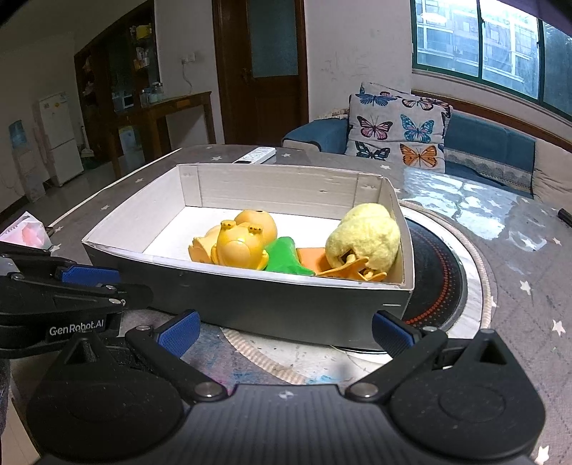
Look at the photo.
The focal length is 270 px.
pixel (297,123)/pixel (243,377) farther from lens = pixel (297,123)
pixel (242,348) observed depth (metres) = 0.20
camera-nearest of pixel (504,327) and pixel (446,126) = pixel (504,327)
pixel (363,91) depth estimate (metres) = 1.46
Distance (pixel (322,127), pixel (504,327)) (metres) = 1.40
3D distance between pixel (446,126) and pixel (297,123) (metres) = 1.27
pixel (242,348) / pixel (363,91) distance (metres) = 1.75
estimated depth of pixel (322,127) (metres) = 1.37
